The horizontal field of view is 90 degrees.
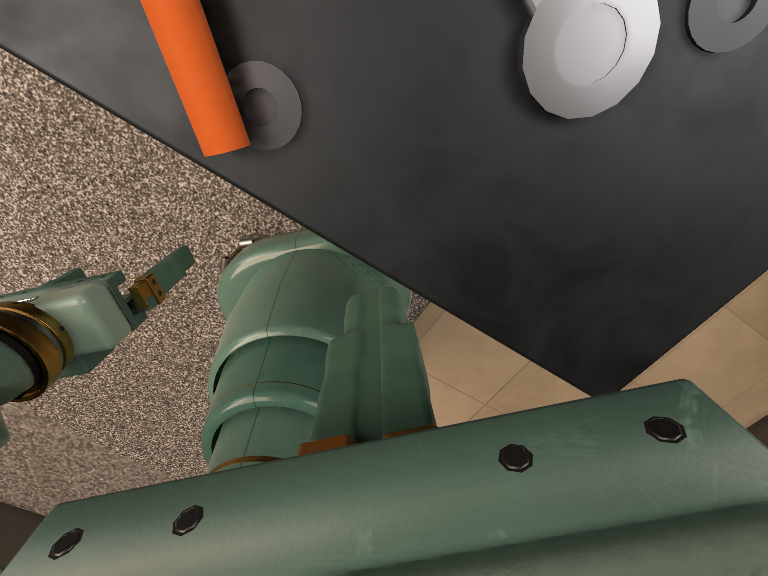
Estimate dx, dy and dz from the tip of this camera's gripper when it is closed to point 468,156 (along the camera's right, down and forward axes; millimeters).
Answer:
(54, -89, 82)

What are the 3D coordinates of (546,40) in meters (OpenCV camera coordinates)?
(0.083, -0.127, 0.198)

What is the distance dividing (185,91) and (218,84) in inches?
0.64

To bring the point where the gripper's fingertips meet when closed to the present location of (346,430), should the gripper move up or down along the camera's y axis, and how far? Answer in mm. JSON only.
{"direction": "down", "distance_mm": 22}

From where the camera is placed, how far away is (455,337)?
125.1 centimetres

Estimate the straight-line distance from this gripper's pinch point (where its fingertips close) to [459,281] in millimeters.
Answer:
134

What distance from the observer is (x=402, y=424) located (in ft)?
0.271

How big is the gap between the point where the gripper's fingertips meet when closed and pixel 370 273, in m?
0.697

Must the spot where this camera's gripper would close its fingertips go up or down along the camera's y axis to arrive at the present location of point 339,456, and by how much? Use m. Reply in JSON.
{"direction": "down", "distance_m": 0.018}

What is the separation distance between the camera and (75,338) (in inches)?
11.25

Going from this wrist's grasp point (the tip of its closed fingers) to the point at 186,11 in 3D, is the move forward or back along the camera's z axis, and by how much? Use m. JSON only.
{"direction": "forward", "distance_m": 0.027}

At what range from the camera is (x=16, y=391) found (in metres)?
0.254

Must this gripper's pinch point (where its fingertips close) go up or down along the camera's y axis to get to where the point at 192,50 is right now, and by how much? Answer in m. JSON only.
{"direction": "up", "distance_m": 0.123}

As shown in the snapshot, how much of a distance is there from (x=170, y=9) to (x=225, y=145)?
60mm

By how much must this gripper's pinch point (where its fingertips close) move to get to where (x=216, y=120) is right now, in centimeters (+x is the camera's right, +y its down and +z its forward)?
(-8.4, -9.6, 4.7)

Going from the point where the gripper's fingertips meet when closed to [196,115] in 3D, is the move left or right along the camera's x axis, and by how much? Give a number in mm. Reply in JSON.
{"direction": "left", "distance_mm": 94}

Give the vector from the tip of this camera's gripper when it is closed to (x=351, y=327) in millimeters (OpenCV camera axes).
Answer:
(-8, 3, -26)

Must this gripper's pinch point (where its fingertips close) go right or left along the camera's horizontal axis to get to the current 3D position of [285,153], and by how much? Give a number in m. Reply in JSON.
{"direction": "left", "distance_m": 0.057}

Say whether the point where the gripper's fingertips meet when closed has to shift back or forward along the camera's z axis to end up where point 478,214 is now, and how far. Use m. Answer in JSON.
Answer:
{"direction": "forward", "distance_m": 0.099}
